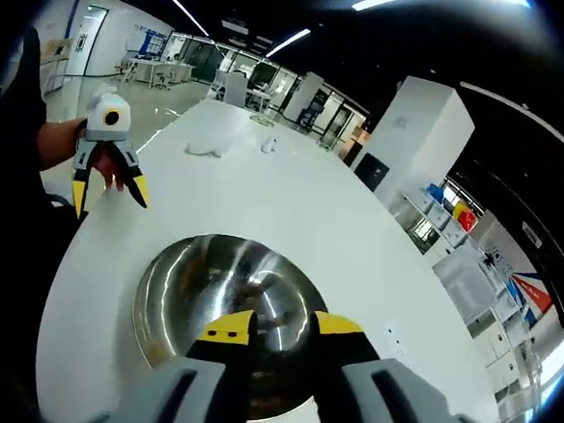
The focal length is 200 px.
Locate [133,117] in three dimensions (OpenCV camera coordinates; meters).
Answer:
(-2.477, -1.585, 2.461)

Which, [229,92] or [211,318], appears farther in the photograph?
[229,92]

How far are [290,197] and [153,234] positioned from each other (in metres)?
0.409

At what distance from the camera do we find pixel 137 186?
0.231 m

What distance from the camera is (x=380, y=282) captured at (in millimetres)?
472

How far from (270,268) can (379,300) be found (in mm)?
329

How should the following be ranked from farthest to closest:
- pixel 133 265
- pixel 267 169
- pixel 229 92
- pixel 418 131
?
pixel 418 131, pixel 229 92, pixel 267 169, pixel 133 265

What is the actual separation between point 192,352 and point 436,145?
325.5 centimetres

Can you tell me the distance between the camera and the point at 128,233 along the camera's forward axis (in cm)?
25.4

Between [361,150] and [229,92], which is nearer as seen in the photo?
[229,92]

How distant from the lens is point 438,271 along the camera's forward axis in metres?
0.919

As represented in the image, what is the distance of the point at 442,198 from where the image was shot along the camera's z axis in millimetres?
2005

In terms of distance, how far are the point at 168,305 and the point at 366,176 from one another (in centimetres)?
290.9

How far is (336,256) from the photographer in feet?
1.558

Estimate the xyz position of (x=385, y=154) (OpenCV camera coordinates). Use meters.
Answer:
(1.576, -0.882, 2.731)

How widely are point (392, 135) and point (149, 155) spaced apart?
3188mm

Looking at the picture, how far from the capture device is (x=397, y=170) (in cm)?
250.3

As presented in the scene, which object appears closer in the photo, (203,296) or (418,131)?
(203,296)

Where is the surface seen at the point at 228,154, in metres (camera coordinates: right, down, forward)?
(-0.181, -0.194, 0.653)

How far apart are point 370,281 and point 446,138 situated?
3.070 m

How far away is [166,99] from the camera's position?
3836 mm

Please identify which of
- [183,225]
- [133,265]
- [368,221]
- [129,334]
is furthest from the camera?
[368,221]

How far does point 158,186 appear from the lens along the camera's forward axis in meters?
0.371
